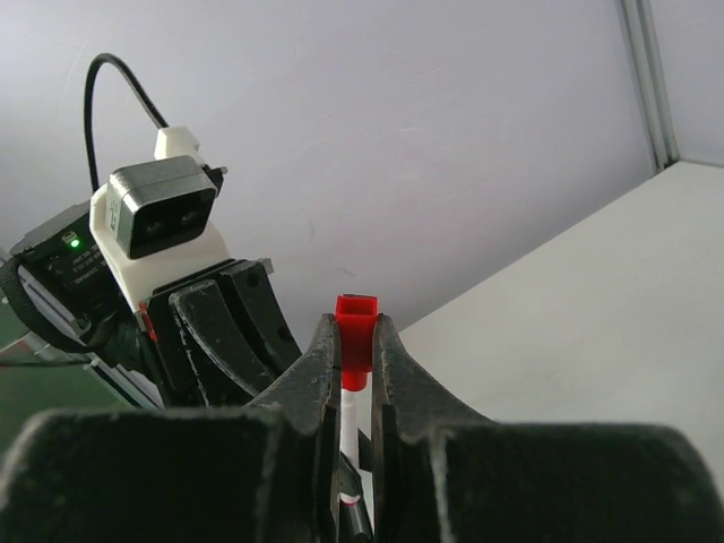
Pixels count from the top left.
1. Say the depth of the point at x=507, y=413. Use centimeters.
Roughly 51.6 cm.
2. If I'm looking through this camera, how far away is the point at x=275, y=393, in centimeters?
It's 8.4 cm away.
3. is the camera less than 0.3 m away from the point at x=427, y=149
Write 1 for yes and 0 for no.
0
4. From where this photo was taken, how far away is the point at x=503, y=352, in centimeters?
About 59.7 cm from the camera.
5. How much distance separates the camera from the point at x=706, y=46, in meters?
It's 0.631 m away.
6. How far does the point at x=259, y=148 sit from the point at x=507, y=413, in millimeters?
About 503 mm, straight-line.
